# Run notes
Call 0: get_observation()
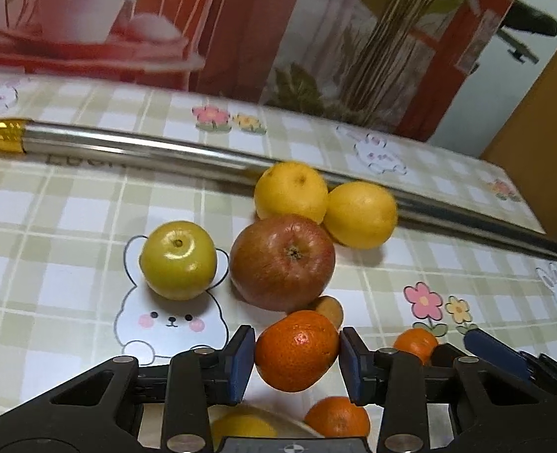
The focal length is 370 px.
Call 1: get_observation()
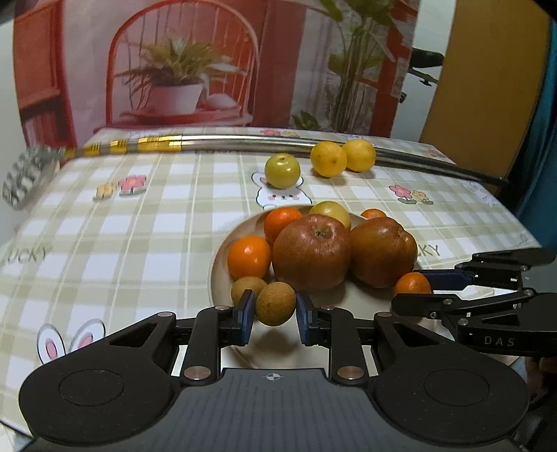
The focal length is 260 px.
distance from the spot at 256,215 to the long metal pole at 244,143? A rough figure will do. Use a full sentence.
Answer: Taking depth into account, the spot at 256,215 and the long metal pole at 244,143 are 8in apart.
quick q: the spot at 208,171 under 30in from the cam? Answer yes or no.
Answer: Yes.
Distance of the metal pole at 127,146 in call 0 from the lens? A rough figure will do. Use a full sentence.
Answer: From the lens, the metal pole at 127,146 in call 0 is about 11in away.
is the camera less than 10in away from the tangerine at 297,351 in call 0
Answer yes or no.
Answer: Yes.
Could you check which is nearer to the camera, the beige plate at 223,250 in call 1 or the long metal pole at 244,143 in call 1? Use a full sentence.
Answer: Looking at the beige plate at 223,250 in call 1 and the long metal pole at 244,143 in call 1, what sits nearer the lens is the beige plate.
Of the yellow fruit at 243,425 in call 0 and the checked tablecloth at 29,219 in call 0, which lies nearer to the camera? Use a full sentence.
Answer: For the yellow fruit at 243,425 in call 0 versus the checked tablecloth at 29,219 in call 0, closer to the camera is the yellow fruit.
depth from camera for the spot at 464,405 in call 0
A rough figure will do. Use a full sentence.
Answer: The spot at 464,405 in call 0 is at a depth of 3in.
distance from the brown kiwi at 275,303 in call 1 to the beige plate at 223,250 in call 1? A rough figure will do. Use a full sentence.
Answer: A string stretched from the brown kiwi at 275,303 in call 1 to the beige plate at 223,250 in call 1 would measure 4in.
